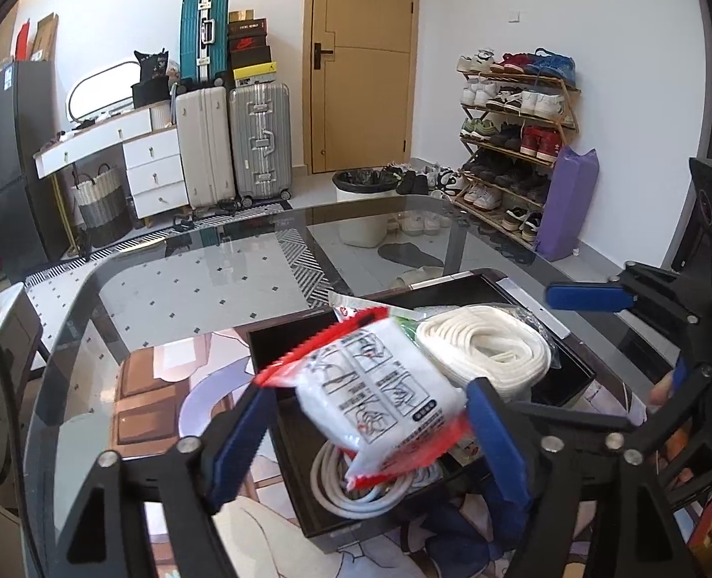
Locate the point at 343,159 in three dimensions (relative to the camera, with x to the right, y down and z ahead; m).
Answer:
(-0.105, -1.038, 2.330)

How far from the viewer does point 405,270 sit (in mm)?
388

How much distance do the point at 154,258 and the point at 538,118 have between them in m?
1.515

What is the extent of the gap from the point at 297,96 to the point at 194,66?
2.813 feet

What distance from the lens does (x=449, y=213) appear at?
545mm

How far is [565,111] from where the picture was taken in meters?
1.015

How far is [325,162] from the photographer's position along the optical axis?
2.280 m

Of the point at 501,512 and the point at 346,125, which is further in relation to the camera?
the point at 346,125

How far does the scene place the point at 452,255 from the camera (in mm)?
410

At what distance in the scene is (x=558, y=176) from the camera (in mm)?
1084

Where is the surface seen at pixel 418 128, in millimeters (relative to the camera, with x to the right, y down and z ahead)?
(508, -1341, 2298)

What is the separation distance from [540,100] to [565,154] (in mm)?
282

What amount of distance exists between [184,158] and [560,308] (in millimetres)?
1810

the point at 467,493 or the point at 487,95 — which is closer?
the point at 467,493

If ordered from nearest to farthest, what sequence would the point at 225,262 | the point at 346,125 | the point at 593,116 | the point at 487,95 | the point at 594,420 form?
the point at 594,420 → the point at 225,262 → the point at 593,116 → the point at 487,95 → the point at 346,125

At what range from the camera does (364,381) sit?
0.100 metres

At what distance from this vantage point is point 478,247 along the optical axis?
1.412ft

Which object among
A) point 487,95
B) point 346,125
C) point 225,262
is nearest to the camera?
point 225,262

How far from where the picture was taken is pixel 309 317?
0.607 ft

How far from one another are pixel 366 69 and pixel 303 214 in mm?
2106

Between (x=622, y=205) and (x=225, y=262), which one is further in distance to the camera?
(x=622, y=205)

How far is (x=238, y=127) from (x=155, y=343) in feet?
5.219

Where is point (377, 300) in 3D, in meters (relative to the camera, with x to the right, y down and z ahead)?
(0.014, 0.007, 0.197)
